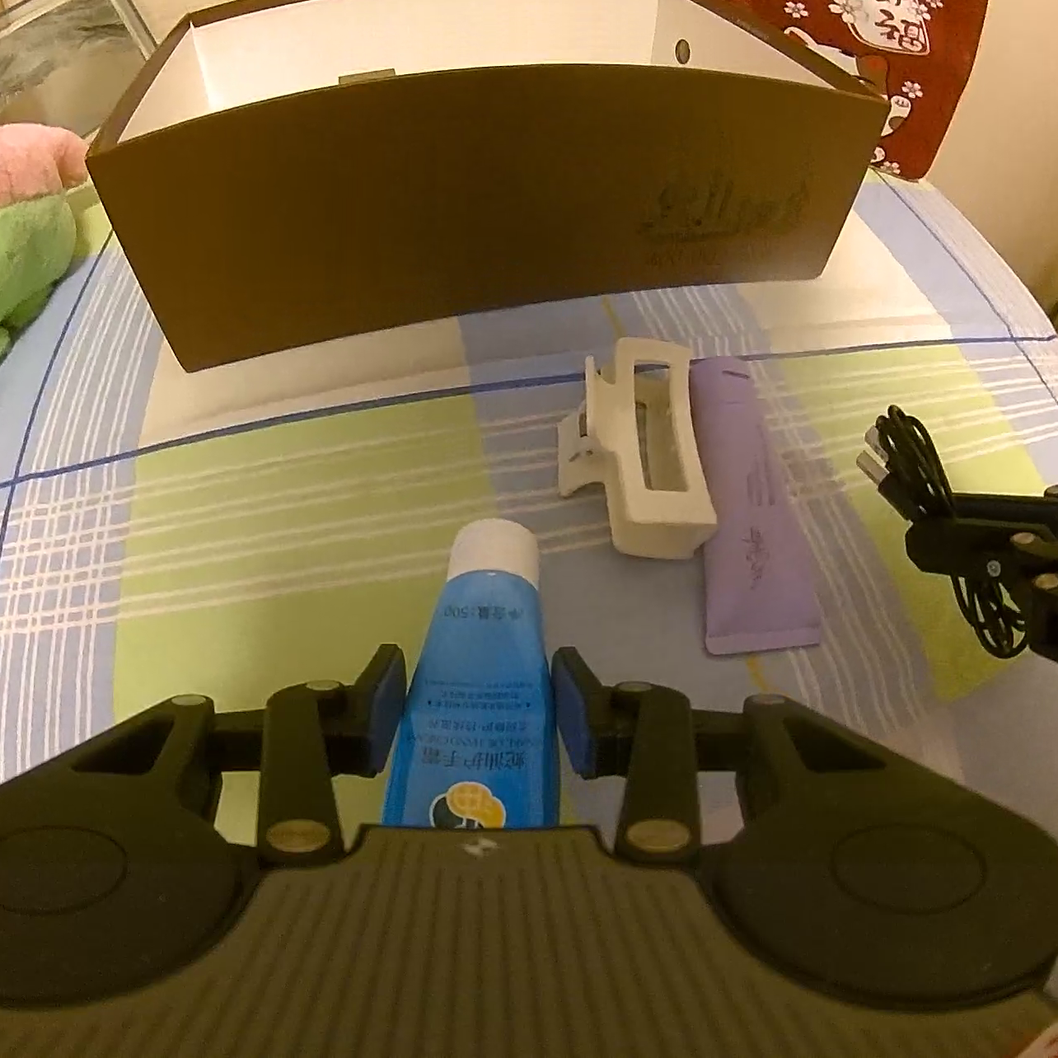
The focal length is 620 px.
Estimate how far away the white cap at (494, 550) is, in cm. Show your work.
Real span ≈ 2.3 cm
Edge pixels: (451, 547), (538, 554)
Apparent span = √((538 - 451)² + (554 - 547)²) = 87 px
Depth = focal length × real span / apparent span = 620 × 2.3 / 87 = 16.4 cm
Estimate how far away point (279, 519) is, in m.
0.217
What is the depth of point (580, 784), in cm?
16.6
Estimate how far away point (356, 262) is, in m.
0.227
